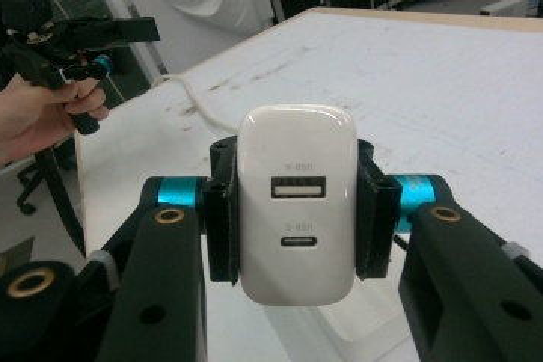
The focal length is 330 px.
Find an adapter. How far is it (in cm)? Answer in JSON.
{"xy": [296, 156], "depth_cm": 9.0}
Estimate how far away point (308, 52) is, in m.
0.509
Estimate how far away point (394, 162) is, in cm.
26.6
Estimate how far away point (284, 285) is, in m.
0.094
